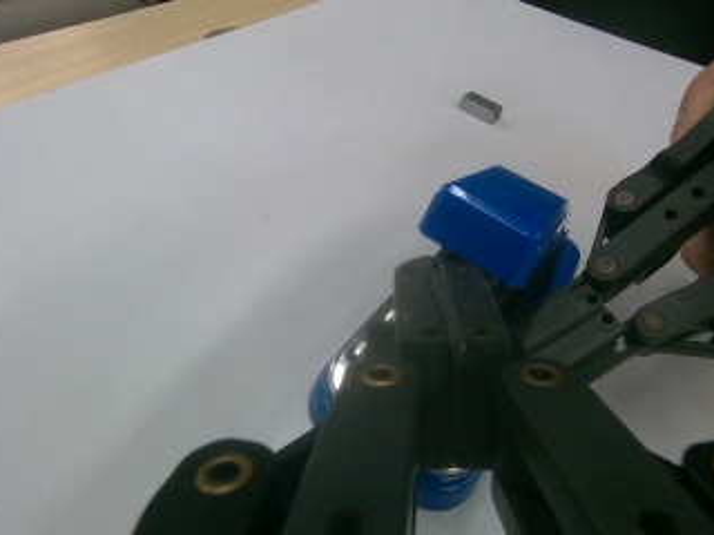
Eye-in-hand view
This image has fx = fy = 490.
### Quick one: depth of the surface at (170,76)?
28.0 cm

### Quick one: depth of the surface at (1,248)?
18.4 cm

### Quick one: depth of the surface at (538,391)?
6.2 cm

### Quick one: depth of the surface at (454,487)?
13.5 cm

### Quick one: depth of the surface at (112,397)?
15.1 cm

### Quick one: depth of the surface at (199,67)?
29.1 cm

